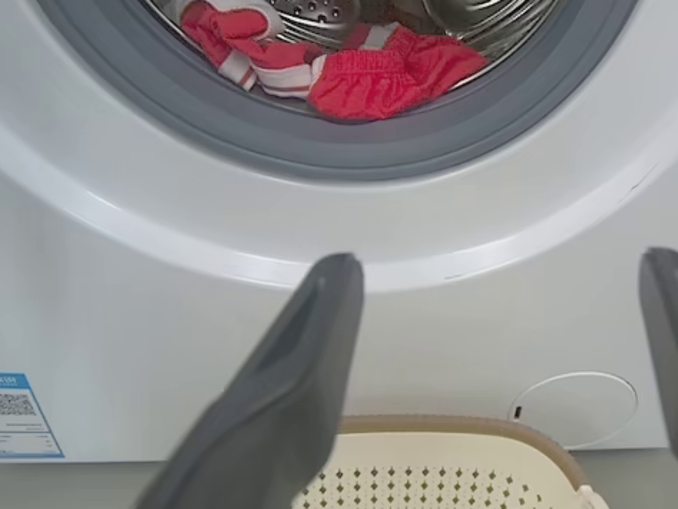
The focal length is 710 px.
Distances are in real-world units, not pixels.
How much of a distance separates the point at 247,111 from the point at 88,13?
4.10 inches

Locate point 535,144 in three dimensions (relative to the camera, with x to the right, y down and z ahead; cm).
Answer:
(11.8, -6.6, 41.5)

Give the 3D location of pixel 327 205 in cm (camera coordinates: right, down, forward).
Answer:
(-0.7, -3.1, 46.1)

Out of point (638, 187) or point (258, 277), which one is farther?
point (258, 277)

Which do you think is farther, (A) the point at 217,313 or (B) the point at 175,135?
(A) the point at 217,313

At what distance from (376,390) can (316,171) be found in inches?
7.80

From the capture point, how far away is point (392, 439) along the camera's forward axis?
517 mm

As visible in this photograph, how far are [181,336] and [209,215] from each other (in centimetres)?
10.2

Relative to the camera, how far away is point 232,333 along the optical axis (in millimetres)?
519

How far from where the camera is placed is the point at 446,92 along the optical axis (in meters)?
0.45

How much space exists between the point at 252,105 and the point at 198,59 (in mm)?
43

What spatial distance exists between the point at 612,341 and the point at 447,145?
21.1 centimetres

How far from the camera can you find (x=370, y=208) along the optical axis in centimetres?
46.1

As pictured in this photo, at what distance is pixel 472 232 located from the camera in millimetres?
466

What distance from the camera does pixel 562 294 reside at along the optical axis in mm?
479

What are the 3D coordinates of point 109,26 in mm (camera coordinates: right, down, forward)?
(-119, -120, 389)

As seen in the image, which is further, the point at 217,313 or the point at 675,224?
the point at 217,313

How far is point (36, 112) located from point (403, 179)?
0.21m

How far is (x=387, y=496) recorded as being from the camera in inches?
21.69

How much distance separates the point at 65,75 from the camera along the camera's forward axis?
40.3cm

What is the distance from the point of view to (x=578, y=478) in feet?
1.50
